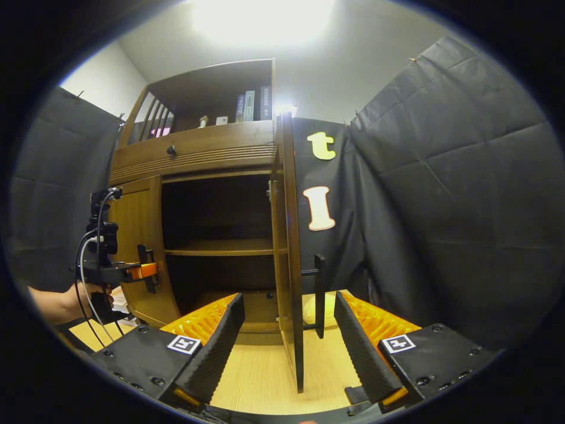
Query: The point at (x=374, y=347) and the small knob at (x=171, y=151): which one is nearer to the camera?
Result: I'd say the point at (x=374, y=347).
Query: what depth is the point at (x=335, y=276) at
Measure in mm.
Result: Roughly 1141 mm from the viewpoint.
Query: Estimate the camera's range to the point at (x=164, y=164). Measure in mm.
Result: It's roughly 438 mm from the lens.
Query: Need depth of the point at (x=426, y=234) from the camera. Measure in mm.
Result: 618 mm, roughly.
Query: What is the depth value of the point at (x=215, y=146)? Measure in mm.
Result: Depth: 448 mm.
